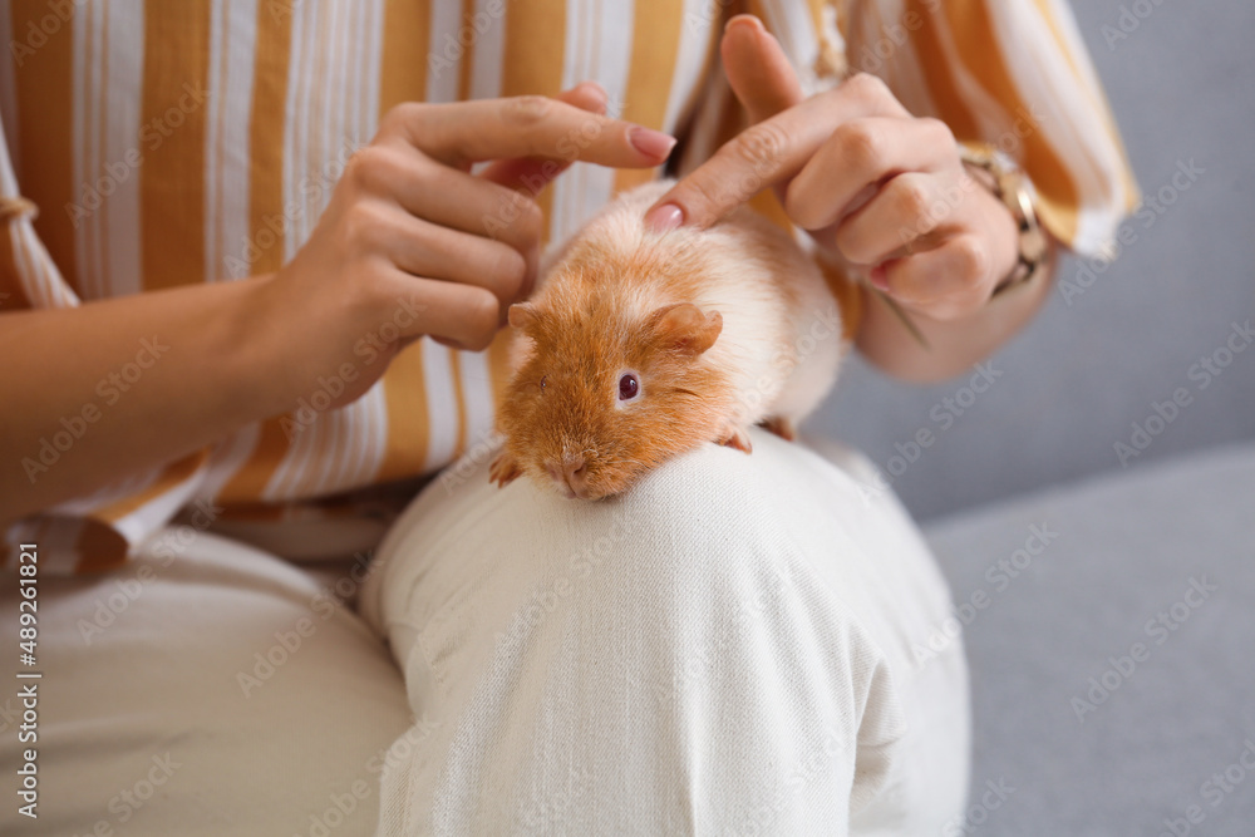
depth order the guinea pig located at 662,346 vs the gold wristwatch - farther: The gold wristwatch.
